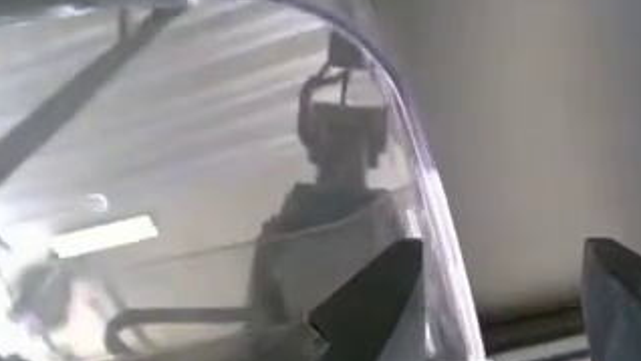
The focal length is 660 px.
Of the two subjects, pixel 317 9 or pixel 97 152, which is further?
pixel 97 152

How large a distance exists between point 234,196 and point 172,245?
0.033 m

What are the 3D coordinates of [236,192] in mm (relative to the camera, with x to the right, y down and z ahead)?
(-29, 4, 249)

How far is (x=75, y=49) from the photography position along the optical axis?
0.228 meters

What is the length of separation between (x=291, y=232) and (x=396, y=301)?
0.177 metres

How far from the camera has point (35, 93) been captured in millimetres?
237

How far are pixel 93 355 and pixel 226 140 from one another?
0.117 m

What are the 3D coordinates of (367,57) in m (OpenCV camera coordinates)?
(0.017, -0.042, 0.222)

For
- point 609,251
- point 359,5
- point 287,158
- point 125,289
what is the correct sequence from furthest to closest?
point 125,289 > point 287,158 > point 359,5 > point 609,251

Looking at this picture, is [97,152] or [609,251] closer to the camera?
[609,251]

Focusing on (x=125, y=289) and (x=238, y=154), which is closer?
(x=238, y=154)

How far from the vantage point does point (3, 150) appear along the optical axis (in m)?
0.248

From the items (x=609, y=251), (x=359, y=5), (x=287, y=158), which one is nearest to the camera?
(x=609, y=251)

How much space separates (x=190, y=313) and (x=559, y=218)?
15.4cm

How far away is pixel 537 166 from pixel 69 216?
0.175 meters

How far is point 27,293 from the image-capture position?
0.911ft

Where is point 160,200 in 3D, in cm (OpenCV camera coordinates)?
(-5.7, 0.7, 25.3)

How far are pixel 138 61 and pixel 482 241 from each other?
0.144m

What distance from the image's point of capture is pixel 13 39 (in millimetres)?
228

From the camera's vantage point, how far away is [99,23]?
0.731 feet

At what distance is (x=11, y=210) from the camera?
26.0 cm

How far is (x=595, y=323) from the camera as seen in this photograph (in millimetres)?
92

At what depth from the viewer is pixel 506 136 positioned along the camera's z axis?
9.25 inches
